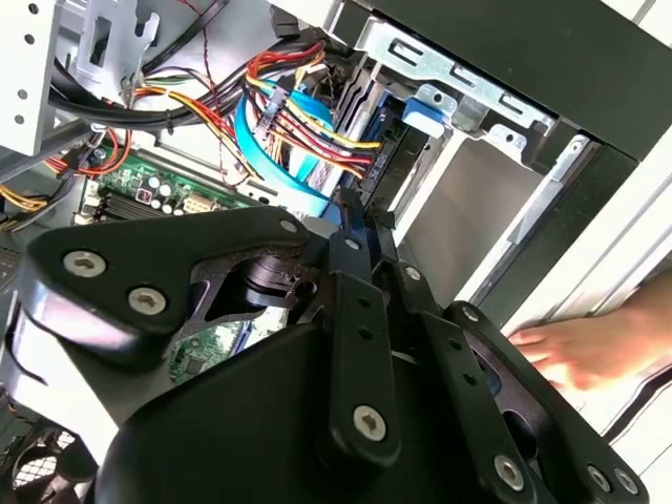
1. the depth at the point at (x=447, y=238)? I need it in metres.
0.290 metres.
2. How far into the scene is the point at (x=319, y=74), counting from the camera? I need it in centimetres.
29.2 centimetres.
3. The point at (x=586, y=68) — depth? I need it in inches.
6.0 inches.
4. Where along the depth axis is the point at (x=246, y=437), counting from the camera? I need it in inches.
2.4 inches.
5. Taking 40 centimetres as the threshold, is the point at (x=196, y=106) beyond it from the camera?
No.
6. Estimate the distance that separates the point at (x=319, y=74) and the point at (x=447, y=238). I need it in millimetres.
147 millimetres.
